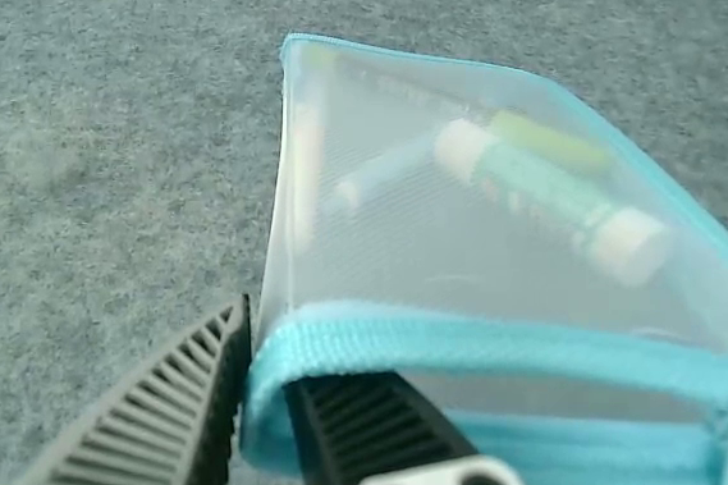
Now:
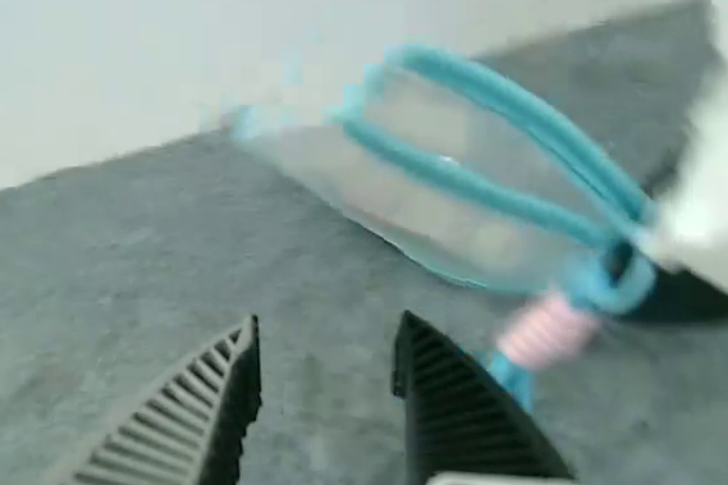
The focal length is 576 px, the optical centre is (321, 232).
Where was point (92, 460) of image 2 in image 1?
on the gripper
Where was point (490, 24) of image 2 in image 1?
out of view
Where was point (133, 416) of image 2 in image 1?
on the gripper
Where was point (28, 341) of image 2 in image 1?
[58, 137]
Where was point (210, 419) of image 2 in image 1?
on the gripper
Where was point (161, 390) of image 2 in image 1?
on the gripper
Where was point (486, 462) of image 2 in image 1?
on the gripper
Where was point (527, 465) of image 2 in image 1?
on the gripper
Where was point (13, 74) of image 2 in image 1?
out of view
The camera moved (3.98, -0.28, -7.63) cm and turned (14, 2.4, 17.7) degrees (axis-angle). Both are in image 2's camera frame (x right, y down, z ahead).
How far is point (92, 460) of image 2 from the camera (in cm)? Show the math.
Match in image 1: it moves with the camera, so can't triangulate
Estimated depth ≈ 8.3 cm
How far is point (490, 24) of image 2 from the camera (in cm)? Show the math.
Match in image 1: out of view, so can't triangulate
Estimated depth ≈ 45.7 cm
